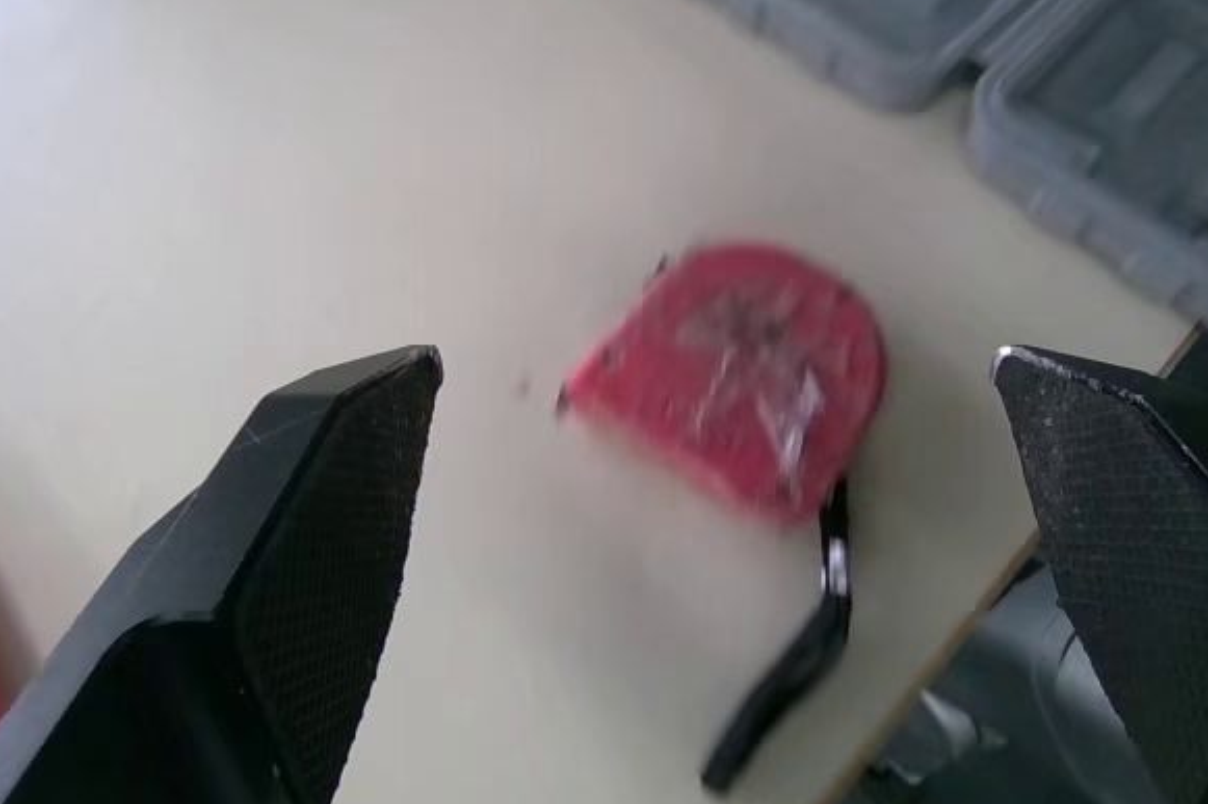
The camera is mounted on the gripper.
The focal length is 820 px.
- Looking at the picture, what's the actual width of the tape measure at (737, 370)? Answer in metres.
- Around 0.05 metres, I'd say.
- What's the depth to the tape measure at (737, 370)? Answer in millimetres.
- Looks like 171 millimetres.
